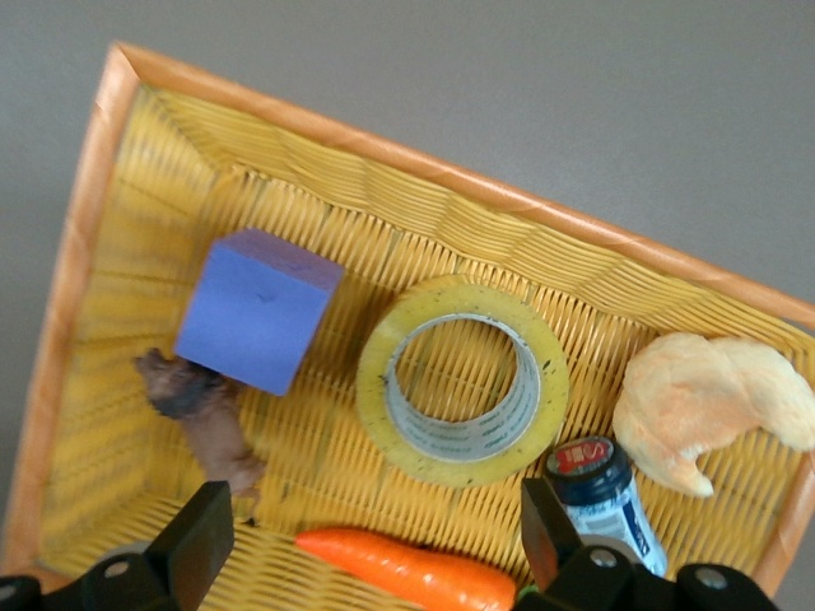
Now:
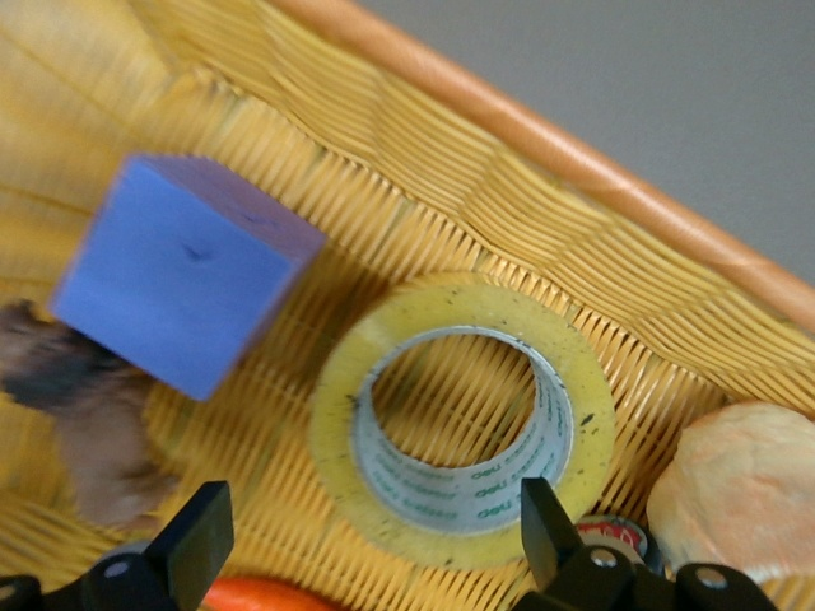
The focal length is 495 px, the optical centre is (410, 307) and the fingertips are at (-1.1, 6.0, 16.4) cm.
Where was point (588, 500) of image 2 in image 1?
[559, 421]
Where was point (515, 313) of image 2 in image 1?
[483, 300]
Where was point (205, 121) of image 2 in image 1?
[244, 200]
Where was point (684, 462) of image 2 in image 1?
[629, 385]
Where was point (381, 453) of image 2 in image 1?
[410, 416]
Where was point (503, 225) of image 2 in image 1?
[467, 239]
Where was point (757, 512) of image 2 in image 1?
[678, 409]
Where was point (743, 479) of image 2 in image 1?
[665, 388]
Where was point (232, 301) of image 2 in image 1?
[292, 325]
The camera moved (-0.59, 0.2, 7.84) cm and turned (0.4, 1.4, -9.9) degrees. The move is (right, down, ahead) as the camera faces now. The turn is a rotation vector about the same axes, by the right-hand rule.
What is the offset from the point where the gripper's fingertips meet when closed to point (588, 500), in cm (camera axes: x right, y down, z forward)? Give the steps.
Same point in image 1: (559, 421)
Lens distortion: small
Without the rotation = (559, 421) rotated by (-0.4, -1.4, 9.9) degrees = (524, 447)
Shift in x = 524 − 588 = -64 px
Pixels from centre = 524 − 410 = 114 px
Depth = (focal length × move right − pixels from centre × move ahead) ÷ shift = (495 × (-0.59) − 114 × 7.84) ÷ (-64) = (-292.05 − 893.76) ÷ (-64) = -1185.81 ÷ (-64) = 18.5 cm
Right of the camera = (x − centre x) × depth ÷ focal length = (588 − 410) × 18.5 ÷ 495 = 6.7 cm
Down from the camera = (y − centre y) × depth ÷ focal length = (500 − 307) × 18.5 ÷ 495 = 7.2 cm
From the fingertips = (right, down, depth) − fingertips = (6.7, 7.2, 18.5) − (-1.1, 6.0, 16.4) = (7.8, 1.2, 2.1) cm
Would closing now pinch that exact spot? no
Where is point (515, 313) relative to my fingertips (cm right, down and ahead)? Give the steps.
Same point in image 1: (483, 300)
Lens distortion: small
Without the rotation = (483, 300) rotated by (-0.4, -1.4, 9.9) degrees = (471, 315)
Shift in x = 471 − 515 = -44 px
Pixels from centre = 471 − 410 = 61 px
Depth = (focal length × move right − pixels from centre × move ahead) ÷ shift = (495 × (-0.59) − 61 × 7.84) ÷ (-44) = (-292.05 − 478.24) ÷ (-44) = -770.29 ÷ (-44) = 17.5 cm
Right of the camera = (x − centre x) × depth ÷ focal length = (515 − 410) × 17.5 ÷ 495 = 3.7 cm
Down from the camera = (y − centre y) × depth ÷ focal length = (313 − 307) × 17.5 ÷ 495 = 0.2 cm
From the fingertips = (right, down, depth) − fingertips = (3.7, 0.2, 17.5) − (-1.1, 6.0, 16.4) = (4.8, -5.8, 1.1) cm
Would closing now pinch that exact spot? no
